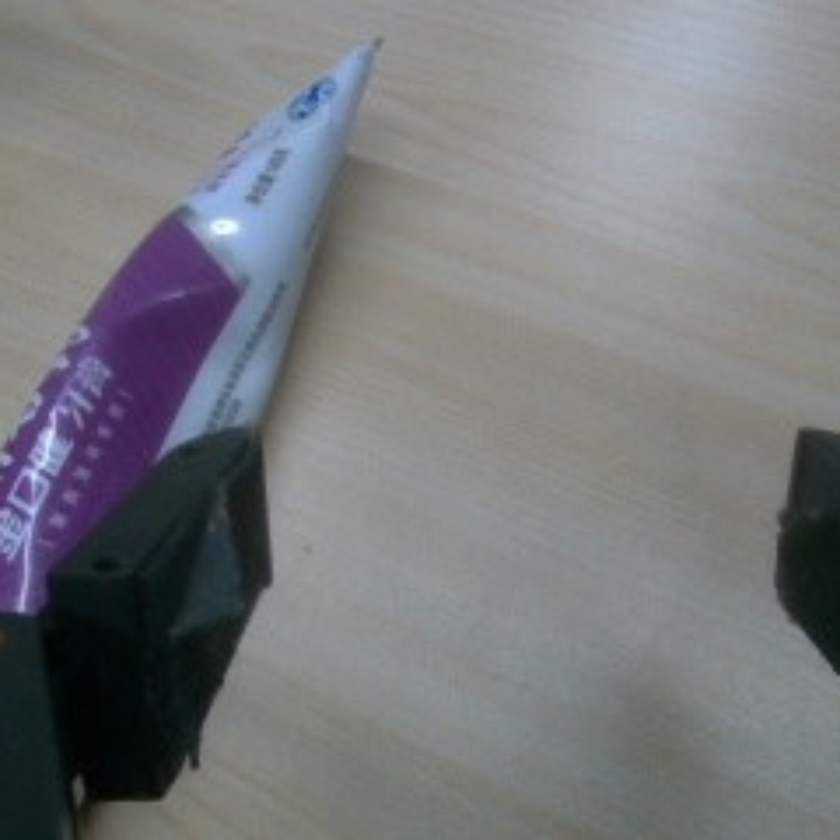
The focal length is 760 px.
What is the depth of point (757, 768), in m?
0.124
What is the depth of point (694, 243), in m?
0.188
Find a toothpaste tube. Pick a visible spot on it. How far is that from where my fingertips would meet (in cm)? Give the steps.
Where the fingertips would meet: at (514, 464), depth ~ 11.2 cm
Toothpaste tube: at (162, 369), depth ~ 13.7 cm
Ahead = object depth - fingertip depth = 13.7 - 11.2 = 2.5 cm
Right of the fingertips ~ -6.1 cm
Down from the fingertips ~ -1.6 cm
Total distance = sqrt(ahead**2 + right**2 + down**2) = sqrt(2.5**2 + (-6.1)**2 + (-1.6)**2) = 6.8 cm
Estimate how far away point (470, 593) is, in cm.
14.0
